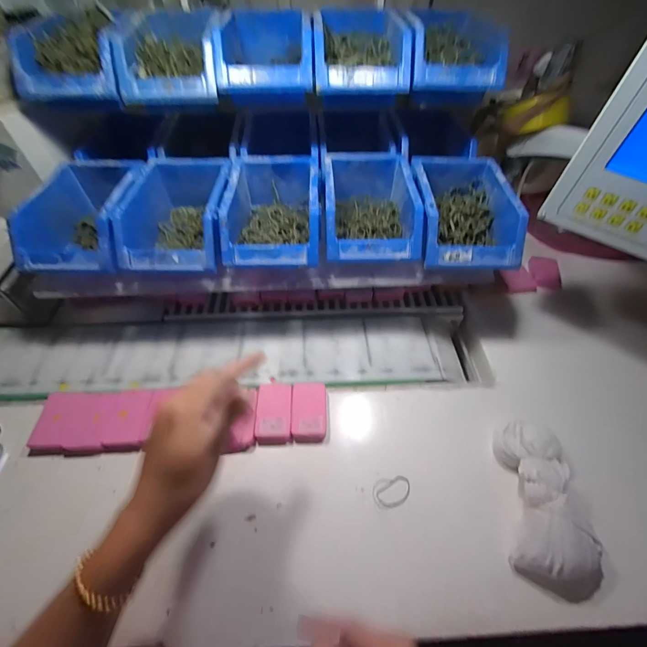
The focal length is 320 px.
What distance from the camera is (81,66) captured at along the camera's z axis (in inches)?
16.43

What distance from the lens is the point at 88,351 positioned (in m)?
0.49

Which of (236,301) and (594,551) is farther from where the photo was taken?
(236,301)

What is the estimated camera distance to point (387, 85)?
42.7 centimetres

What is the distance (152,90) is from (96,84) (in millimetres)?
66

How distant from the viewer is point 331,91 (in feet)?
1.40

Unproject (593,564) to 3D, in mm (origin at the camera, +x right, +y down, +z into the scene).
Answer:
(262, 234, 315)

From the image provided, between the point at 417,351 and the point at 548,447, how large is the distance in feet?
0.62

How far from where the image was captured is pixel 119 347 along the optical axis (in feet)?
1.60

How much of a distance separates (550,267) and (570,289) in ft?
0.17

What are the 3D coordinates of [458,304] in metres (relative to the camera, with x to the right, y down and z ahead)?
(0.230, -0.032, 0.553)

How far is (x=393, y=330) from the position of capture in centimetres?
50.7

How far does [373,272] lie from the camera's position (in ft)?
1.46

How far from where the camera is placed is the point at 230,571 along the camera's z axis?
332 millimetres

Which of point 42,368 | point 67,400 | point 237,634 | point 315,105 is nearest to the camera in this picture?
point 237,634

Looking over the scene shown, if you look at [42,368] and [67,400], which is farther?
[42,368]

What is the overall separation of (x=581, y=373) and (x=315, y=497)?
41.3 cm

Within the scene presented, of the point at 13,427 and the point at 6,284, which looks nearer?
the point at 13,427

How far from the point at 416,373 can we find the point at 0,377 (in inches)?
23.32

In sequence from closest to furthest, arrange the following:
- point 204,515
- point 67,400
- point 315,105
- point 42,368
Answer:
1. point 204,515
2. point 67,400
3. point 42,368
4. point 315,105

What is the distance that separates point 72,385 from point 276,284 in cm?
31.8

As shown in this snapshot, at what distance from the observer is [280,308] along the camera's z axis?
549 millimetres

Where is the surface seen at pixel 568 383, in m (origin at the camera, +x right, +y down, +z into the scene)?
(0.350, 0.086, 0.464)
